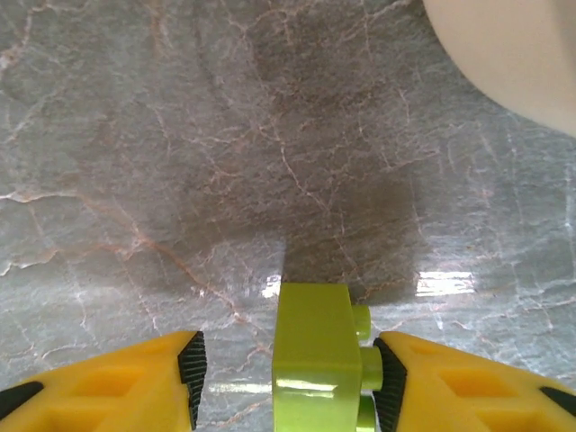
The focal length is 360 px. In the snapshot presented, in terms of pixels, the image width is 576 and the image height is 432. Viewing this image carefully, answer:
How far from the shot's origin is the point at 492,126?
3.24 inches

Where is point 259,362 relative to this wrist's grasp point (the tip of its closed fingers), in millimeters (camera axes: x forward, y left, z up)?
(21, 9, -13)

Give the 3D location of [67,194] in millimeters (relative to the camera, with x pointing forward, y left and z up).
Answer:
(95, 59, 6)

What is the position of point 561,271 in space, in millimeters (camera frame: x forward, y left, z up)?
(96, -76, -15)

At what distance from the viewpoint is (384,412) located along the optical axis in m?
0.08

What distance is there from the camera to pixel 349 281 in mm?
101

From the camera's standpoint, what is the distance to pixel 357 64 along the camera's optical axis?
0.259 ft

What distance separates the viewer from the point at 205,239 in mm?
98

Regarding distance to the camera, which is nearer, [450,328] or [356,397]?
[356,397]

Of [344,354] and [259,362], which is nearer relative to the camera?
[344,354]

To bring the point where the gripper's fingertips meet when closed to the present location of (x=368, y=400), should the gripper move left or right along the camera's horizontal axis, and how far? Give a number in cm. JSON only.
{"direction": "right", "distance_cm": 2.0}

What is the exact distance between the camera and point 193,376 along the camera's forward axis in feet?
0.27

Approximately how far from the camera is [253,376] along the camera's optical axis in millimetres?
117

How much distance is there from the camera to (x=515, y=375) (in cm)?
6.6

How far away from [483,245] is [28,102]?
4.81 inches

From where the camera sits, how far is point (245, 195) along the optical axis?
93 millimetres

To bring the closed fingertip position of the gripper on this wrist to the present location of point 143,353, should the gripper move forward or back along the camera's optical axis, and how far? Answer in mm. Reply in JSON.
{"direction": "back", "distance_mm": 19}

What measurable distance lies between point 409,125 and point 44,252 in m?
0.11

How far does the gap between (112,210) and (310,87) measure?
6.2cm

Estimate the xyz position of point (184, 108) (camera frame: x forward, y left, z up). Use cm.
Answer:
(8.5, 2.4, 2.6)

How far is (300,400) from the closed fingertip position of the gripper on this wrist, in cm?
1.8

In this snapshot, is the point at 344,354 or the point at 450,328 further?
the point at 450,328

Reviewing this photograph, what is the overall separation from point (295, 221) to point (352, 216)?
1.5 centimetres

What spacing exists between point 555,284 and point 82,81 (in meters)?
0.14
